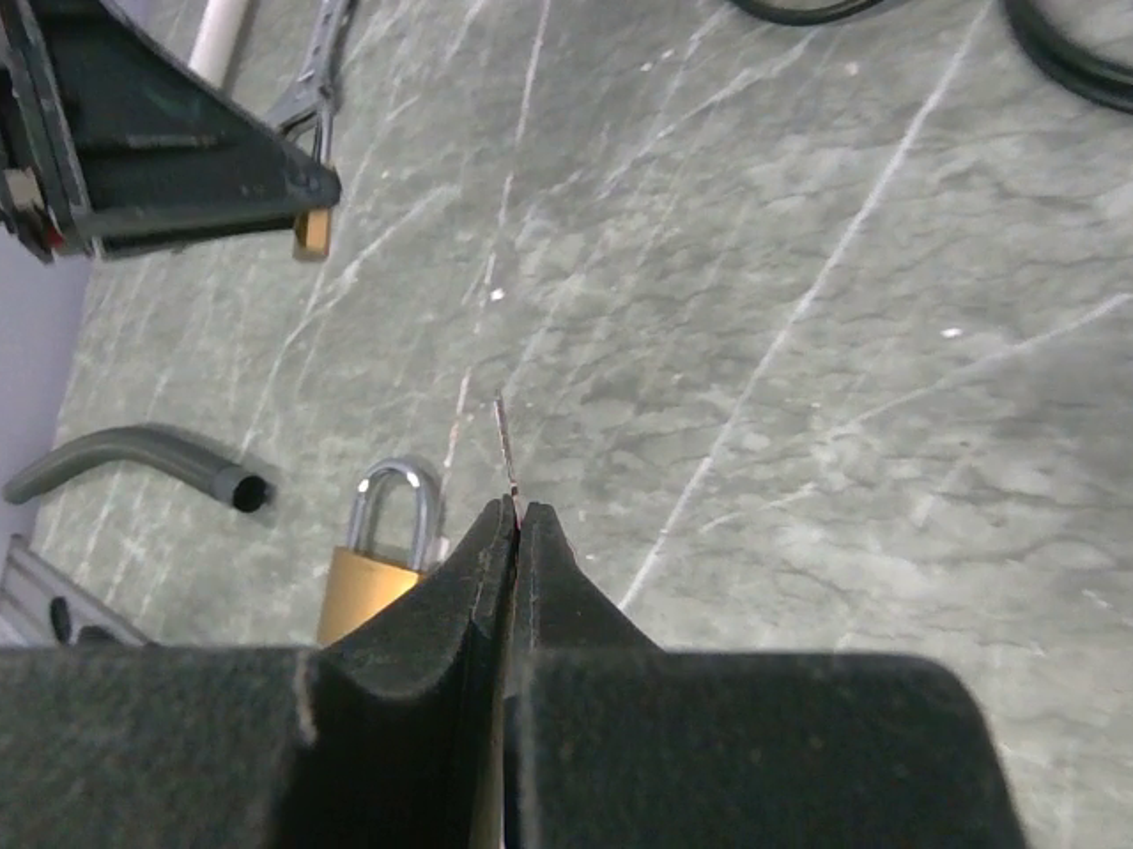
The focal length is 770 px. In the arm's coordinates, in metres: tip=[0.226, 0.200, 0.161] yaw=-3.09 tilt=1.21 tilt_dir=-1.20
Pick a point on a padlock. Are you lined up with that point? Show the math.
Padlock: pixel (372, 582)
Going straight down, the gripper lands at: (811, 552)
Error right in the picture ~ -0.209 m
Error up in the picture ~ -0.009 m
Picture right, in the arm's axes = (cos(yaw), sin(yaw)) = (cos(-3.09), sin(-3.09)) = (-0.999, -0.052)
Picture up, in the arm's axes = (-sin(yaw), cos(yaw)) = (0.052, -0.999)
Move = error right * picture right + error up * picture up = -0.209 * (-0.999, -0.052) + (-0.009) * (0.052, -0.999) = (0.208, 0.020) m
New position = tip + move = (0.226, 0.200) + (0.208, 0.020) = (0.434, 0.220) m
Length of the move = sqrt(0.208**2 + 0.020**2) = 0.209 m
Lined up (within 0.02 m)? 0.209 >= 0.02, so no
